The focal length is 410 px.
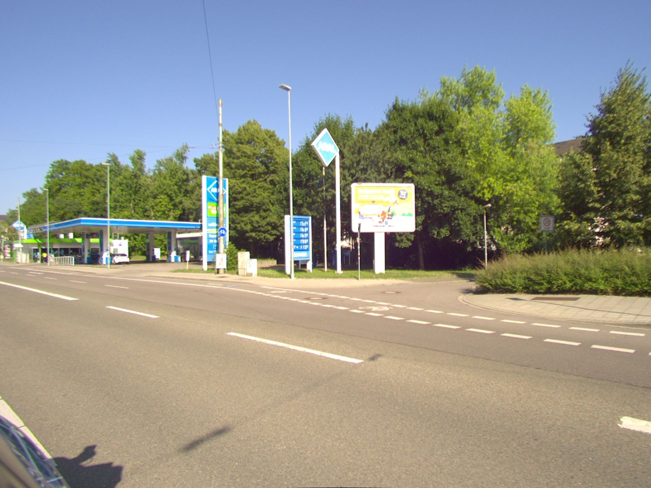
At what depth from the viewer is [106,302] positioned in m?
13.4

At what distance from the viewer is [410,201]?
24.3 meters

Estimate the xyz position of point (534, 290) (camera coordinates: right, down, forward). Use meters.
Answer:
(6.94, 1.49, 13.19)

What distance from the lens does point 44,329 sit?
8.54m

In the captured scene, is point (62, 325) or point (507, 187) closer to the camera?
point (62, 325)

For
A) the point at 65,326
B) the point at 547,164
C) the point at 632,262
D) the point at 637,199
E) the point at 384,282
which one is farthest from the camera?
the point at 547,164

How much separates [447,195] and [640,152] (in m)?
10.9

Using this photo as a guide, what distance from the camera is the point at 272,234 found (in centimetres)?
4433

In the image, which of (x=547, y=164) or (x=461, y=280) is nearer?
(x=461, y=280)

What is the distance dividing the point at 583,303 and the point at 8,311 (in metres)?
15.9

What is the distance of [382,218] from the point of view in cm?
2415

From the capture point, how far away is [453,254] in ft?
112

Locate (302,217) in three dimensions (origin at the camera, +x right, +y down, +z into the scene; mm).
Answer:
(-1472, -1678, 26937)

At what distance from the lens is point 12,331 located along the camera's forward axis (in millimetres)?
8410

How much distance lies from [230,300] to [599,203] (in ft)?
47.3

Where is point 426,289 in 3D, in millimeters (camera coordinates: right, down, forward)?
(4534, 2004, 18070)

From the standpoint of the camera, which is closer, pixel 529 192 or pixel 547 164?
pixel 529 192

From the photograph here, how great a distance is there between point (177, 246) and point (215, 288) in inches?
2152

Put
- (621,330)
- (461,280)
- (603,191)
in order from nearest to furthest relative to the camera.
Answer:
(621,330)
(603,191)
(461,280)

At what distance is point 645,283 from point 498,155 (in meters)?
16.5

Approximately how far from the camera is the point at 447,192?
24.8 meters

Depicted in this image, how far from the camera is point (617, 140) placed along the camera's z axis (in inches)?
610

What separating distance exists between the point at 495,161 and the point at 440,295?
14452 millimetres
